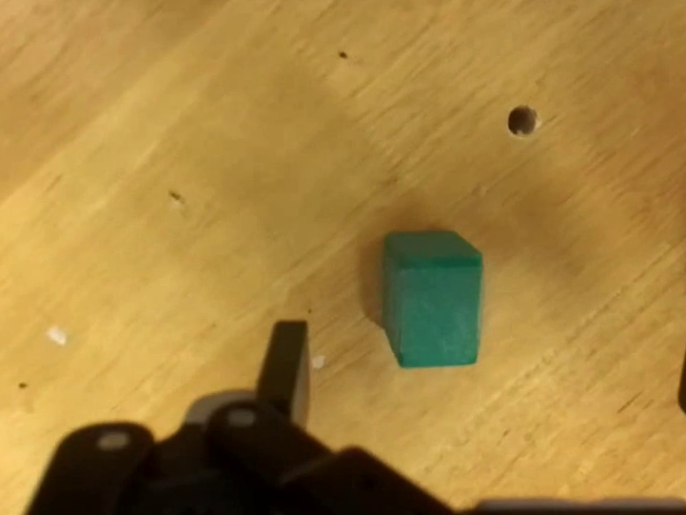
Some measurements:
Out of the green block at (x=438, y=304) and the spot at (x=207, y=175), the one further from the camera is the spot at (x=207, y=175).
Looking through the camera, the spot at (x=29, y=43) is about 20.4 cm away.
Relative to the camera, the spot at (x=442, y=248) sits at a depth of 19.9 cm.
As the crow flies, the green block at (x=438, y=304) to the spot at (x=457, y=373) is 6.4 cm.
The scene depth at the spot at (x=457, y=373) is 24.2 cm.
Measured from the camera, the spot at (x=516, y=248) is 23.4 cm away.
The photo places the spot at (x=317, y=24) at a depth of 21.2 cm.
